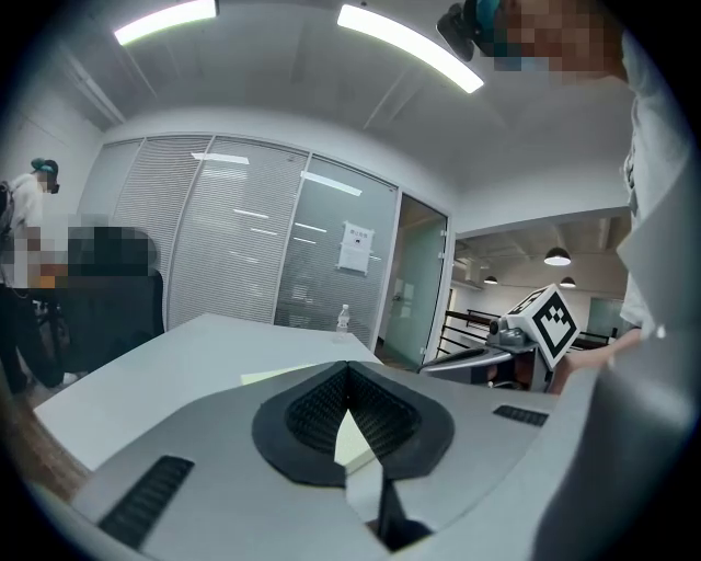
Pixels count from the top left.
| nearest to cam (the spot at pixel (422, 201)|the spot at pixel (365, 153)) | The spot at pixel (365, 153) |
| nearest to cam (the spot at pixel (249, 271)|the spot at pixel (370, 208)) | The spot at pixel (249, 271) |
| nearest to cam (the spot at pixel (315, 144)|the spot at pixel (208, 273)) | The spot at pixel (208, 273) |
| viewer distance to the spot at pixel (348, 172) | 1.6 meters |
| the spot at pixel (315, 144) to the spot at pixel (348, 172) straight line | 0.5 meters |
